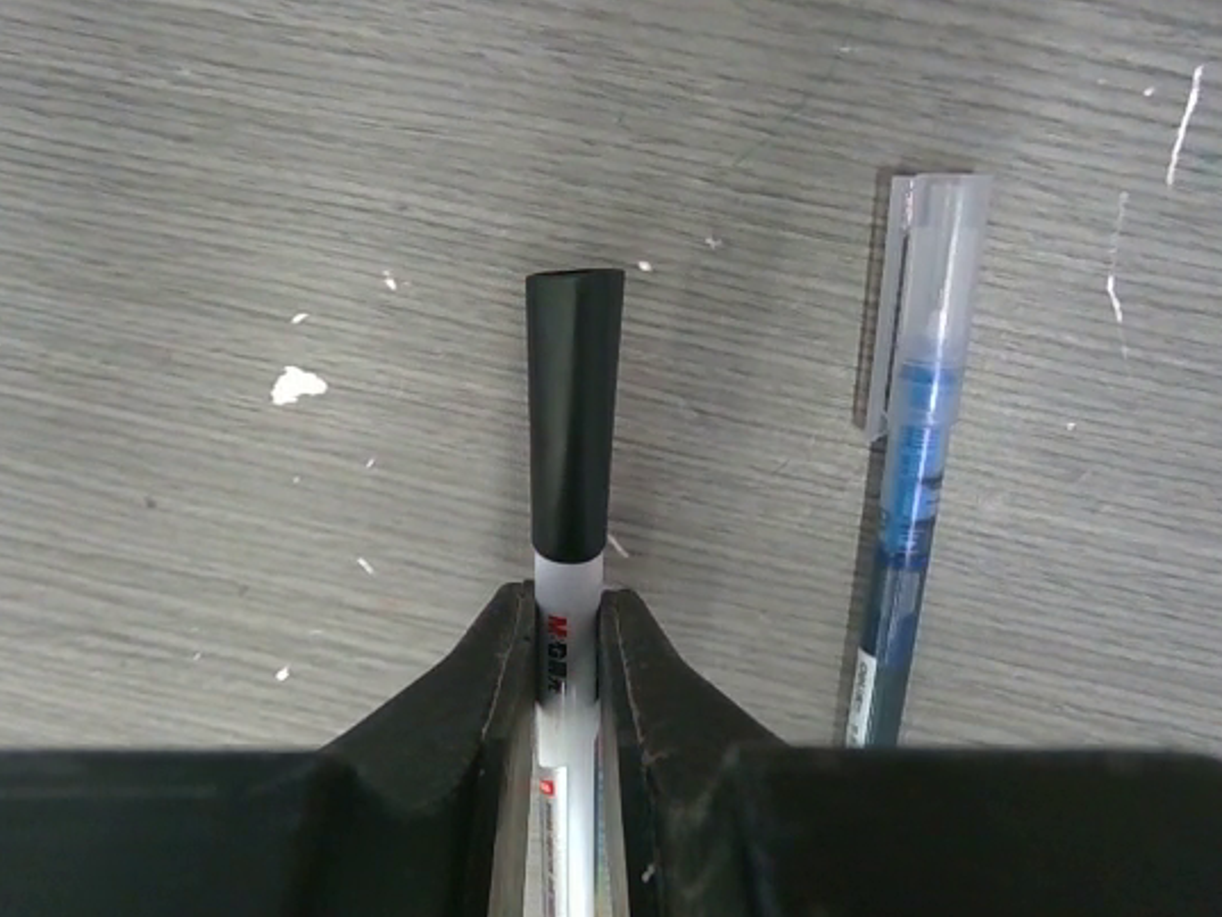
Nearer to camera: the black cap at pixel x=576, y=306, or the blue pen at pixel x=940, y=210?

The black cap.

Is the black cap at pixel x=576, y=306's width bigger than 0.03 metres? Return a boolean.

False

